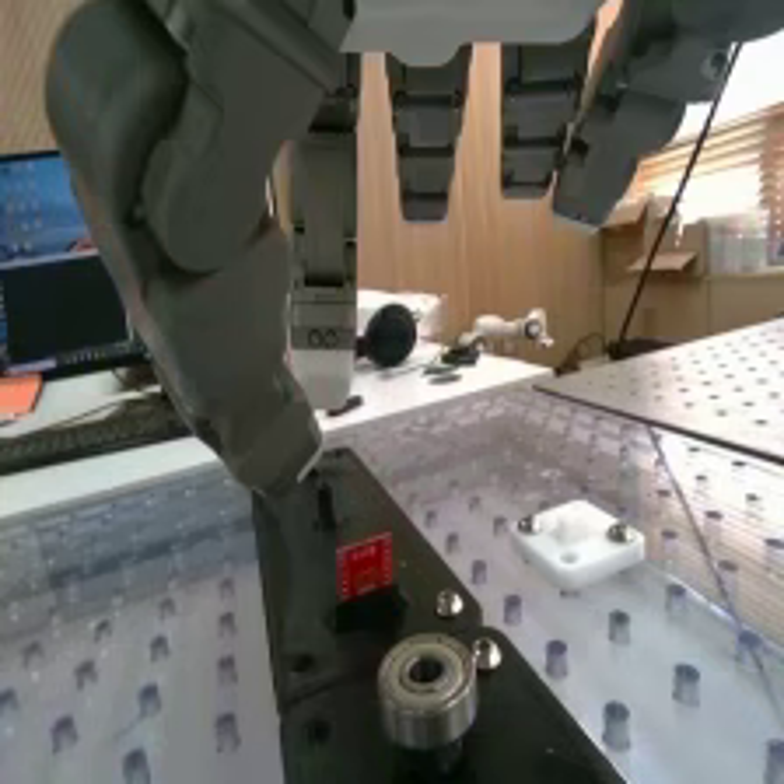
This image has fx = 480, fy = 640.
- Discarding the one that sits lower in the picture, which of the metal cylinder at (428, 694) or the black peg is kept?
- The black peg
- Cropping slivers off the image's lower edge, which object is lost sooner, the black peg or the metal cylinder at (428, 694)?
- The metal cylinder
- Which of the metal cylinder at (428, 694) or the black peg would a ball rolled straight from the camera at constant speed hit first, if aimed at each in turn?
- The metal cylinder
